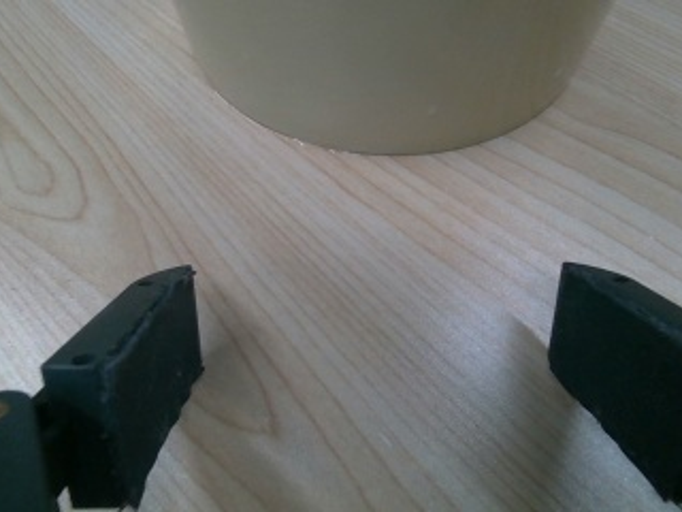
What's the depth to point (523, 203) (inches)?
5 in
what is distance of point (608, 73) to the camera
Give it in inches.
6 in
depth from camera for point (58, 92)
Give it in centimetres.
14 cm
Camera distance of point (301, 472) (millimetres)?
91 mm
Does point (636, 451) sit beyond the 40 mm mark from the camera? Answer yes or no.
Yes
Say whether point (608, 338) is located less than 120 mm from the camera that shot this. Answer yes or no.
Yes
